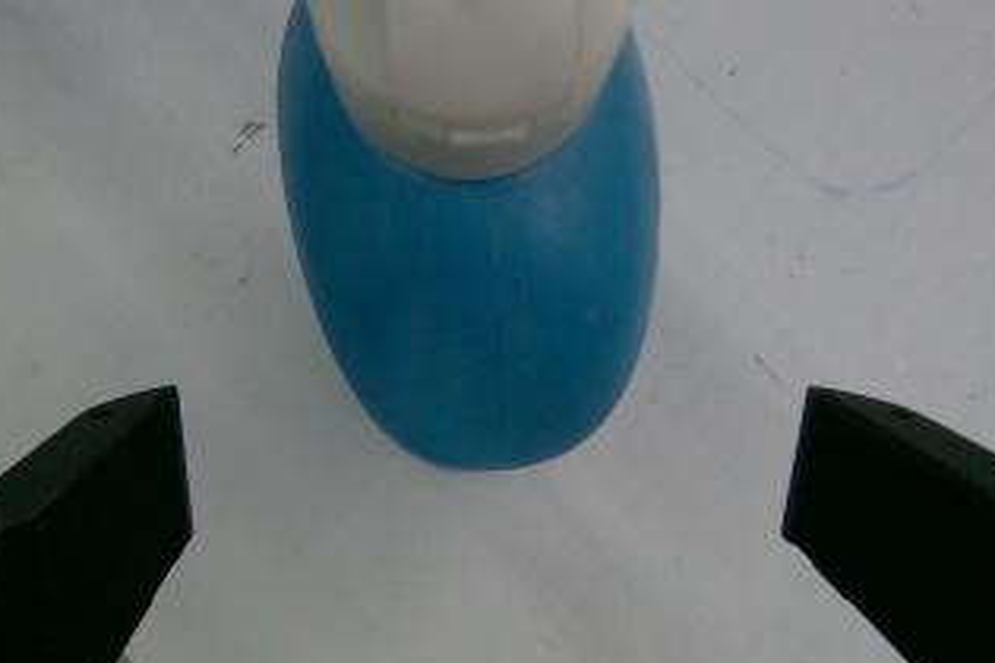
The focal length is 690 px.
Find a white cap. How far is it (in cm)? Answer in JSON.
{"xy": [465, 77], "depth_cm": 6.5}
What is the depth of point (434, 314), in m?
0.09
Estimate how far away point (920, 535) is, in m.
0.08
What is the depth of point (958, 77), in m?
0.26
